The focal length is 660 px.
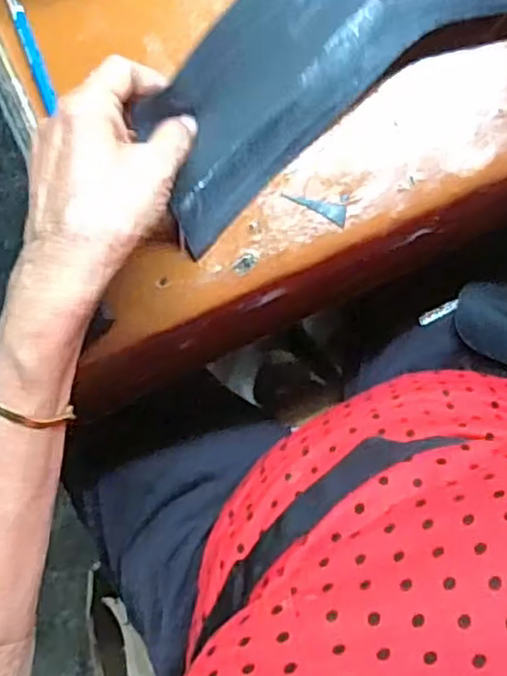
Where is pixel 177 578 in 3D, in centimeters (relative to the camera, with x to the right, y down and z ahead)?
(-4.8, 15.5, 49.1)

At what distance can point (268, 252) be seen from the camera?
376mm

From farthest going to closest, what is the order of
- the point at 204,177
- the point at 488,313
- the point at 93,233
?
1. the point at 488,313
2. the point at 204,177
3. the point at 93,233

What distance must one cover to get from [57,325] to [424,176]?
0.213 metres

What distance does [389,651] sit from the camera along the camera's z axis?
0.244 m

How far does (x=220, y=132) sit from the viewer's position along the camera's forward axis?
359mm

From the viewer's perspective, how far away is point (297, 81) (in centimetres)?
35.8

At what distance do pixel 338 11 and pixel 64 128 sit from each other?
17.1cm

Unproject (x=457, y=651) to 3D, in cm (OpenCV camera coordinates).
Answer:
(6.8, 9.9, 23.3)

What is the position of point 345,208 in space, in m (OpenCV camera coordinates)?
(0.053, -0.076, 0.372)

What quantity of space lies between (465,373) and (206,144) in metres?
0.226

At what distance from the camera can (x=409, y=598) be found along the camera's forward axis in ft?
0.836

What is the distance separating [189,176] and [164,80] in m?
0.054

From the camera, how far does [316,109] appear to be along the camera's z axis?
364 mm

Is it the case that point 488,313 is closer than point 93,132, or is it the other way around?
point 93,132

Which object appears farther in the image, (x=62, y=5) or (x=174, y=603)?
(x=174, y=603)

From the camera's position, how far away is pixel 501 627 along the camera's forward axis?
0.233m

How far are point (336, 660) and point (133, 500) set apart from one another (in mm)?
278

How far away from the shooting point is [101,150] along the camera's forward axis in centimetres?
29.4

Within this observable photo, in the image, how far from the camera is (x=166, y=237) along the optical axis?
377 mm

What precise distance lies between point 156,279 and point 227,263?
0.041m

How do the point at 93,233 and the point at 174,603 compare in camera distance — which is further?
the point at 174,603

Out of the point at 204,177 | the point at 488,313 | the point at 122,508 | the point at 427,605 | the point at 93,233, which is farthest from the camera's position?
the point at 122,508
